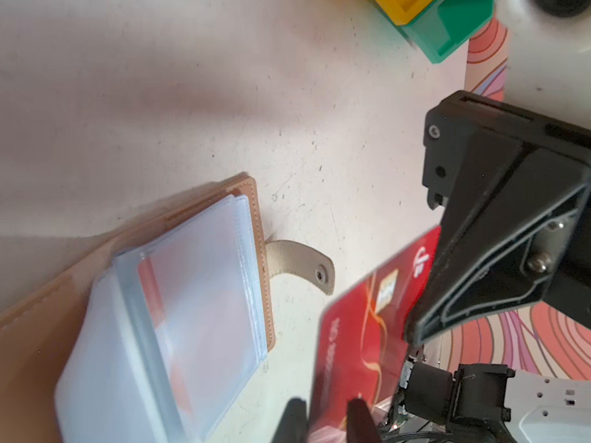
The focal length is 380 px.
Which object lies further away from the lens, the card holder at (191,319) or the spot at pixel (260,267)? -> The spot at pixel (260,267).
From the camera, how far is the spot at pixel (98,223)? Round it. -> About 0.14 m.
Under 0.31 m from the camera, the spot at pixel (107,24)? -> Yes.
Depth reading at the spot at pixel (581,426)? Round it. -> About 0.35 m.
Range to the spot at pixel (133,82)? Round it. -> About 0.14 m.
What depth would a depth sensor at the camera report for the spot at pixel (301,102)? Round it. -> About 0.24 m.
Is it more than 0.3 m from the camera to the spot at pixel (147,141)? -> No.
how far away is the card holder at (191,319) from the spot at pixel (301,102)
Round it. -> About 0.14 m.
